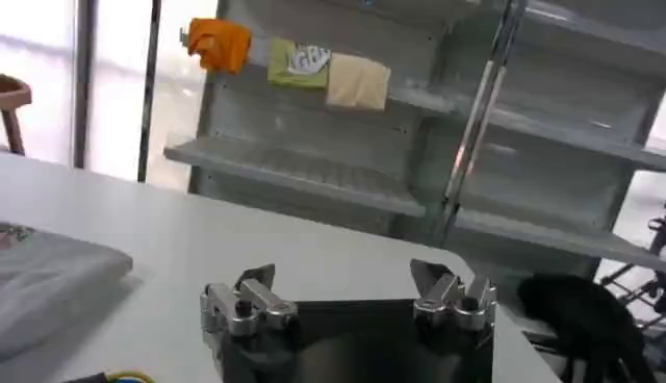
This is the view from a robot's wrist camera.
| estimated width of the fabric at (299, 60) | 17.8 cm |
